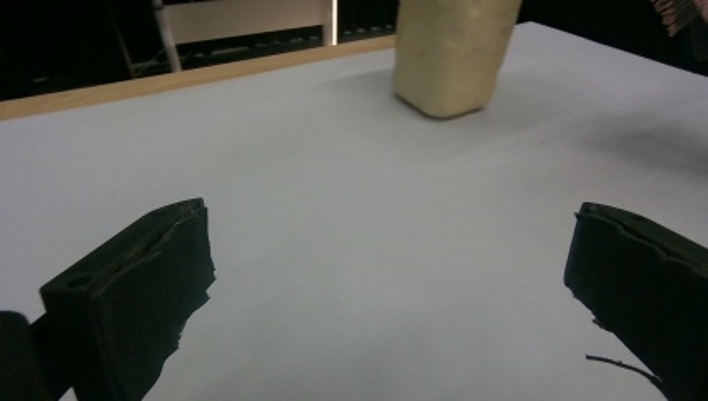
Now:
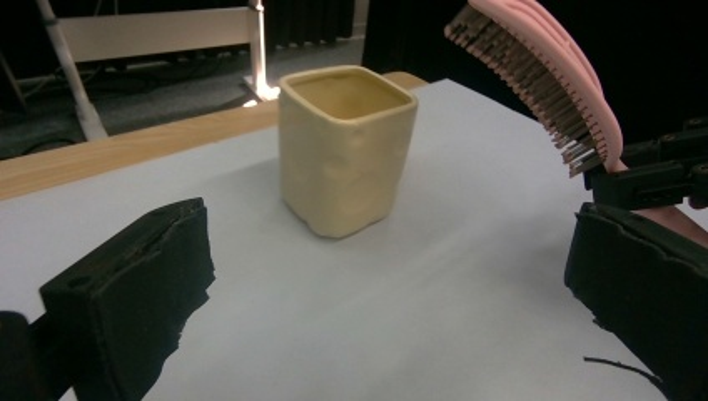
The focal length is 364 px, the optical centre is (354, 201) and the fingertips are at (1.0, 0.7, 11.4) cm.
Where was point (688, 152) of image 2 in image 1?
out of view
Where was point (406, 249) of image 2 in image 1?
[505, 130]
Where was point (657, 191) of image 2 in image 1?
out of view
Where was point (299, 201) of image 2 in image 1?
[413, 85]
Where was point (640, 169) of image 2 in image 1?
out of view
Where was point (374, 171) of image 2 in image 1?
[484, 47]
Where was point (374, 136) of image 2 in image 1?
[489, 9]
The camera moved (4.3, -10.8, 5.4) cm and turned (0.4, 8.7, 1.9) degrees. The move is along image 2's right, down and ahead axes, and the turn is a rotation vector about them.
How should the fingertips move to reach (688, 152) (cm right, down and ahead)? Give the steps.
In image 1: out of view, so can't triangulate
Depth ~ 21.2 cm
Right of the camera ~ 19.7 cm
Down from the camera ~ -2.8 cm
Offset = (right, down, depth) - fingertips = (19.7, -2.8, 21.2) - (1.0, 0.7, 11.4) = (18.7, -3.5, 9.8) cm
If I closed now, would that point be between the fingertips? no
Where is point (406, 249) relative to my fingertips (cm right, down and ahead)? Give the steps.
In image 1: (505, 130)
Lens distortion: small
With the camera's turn undone = (505, 130) rotated by (-0.4, -8.7, -1.9) degrees = (441, 132)
Shift in y = 132 - 249 = -117 px
Pixels from centre = 132 - 201 = -69 px
Depth = (focal length * move down - pixels from centre * move ahead) / shift = (364 * (-10.8) - (-69) * 5.4) / (-117) = (-3931.2 - (-372.6)) / (-117) = -3558.6 / (-117) = 30.4 cm
Right of the camera = (x - centre x) * depth / focal length = (406 - 354) * 30.4 / 364 = 4.3 cm
Down from the camera = (y - centre y) * depth / focal length = (249 - 201) * 30.4 / 364 = 4.0 cm
Offset = (right, down, depth) - fingertips = (4.3, 4.0, 30.4) - (1.0, 0.7, 11.4) = (3.3, 3.3, 19.0) cm
If I closed now, would that point be between the fingertips? no
